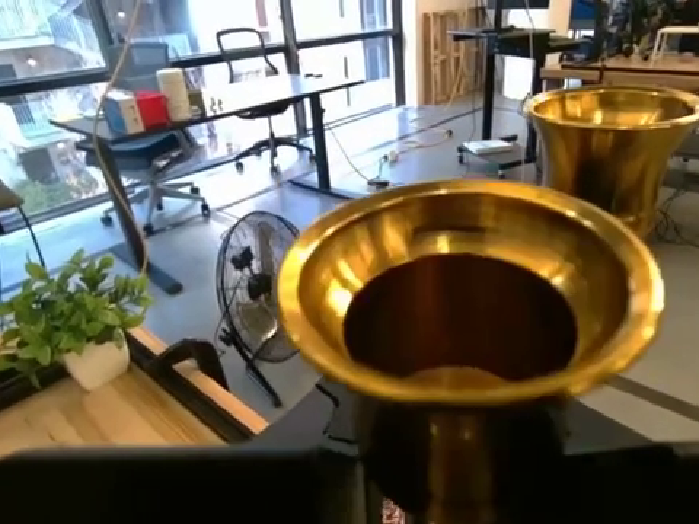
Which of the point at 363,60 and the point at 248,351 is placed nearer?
the point at 248,351

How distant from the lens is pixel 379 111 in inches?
208.93

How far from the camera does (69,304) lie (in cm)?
52.5

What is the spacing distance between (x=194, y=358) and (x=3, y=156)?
3.31m

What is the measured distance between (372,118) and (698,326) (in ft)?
12.77

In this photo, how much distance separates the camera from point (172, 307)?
7.562ft

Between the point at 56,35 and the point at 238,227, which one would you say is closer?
the point at 238,227

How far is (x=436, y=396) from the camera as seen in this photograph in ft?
0.17

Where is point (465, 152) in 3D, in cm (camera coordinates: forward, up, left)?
(366.6, 86.5, -91.6)

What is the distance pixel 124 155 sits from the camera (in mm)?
2857

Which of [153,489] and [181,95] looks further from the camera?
[181,95]

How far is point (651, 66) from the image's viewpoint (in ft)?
7.60

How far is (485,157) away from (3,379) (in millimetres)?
3393

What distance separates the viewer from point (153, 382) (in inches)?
23.27

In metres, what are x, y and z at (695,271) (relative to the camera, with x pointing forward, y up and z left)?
(2.259, -0.048, -1.750)

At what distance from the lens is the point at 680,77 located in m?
2.13

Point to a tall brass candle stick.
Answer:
(469, 315)

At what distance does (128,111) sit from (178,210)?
1353 mm
